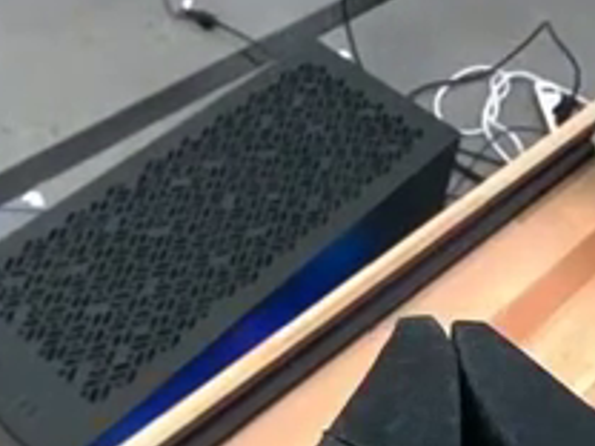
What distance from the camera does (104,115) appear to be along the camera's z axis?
1.916 m

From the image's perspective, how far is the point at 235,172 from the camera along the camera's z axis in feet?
3.472

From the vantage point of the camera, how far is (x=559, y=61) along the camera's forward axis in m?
2.098

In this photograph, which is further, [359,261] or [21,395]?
[359,261]

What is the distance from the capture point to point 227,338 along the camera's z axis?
0.938m

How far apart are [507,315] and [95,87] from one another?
4.691 feet

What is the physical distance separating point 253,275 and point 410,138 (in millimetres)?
279

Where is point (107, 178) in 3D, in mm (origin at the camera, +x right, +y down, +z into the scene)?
(-207, -49, 1043)

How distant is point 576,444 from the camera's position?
0.235 ft

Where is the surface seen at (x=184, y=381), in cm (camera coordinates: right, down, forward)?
(-10.7, 15.4, 91.3)

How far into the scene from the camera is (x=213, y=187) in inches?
41.12

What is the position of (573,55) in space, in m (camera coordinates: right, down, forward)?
(0.649, -0.392, 2.117)

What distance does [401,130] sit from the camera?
1.120 metres

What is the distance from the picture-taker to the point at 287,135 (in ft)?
3.608

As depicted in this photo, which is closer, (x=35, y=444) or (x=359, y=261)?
(x=35, y=444)

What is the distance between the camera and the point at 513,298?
715 mm

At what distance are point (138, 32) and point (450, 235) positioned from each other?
148.8 centimetres

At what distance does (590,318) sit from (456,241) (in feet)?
0.400

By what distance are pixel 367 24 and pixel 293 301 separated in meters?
1.269

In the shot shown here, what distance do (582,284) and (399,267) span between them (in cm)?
15.0
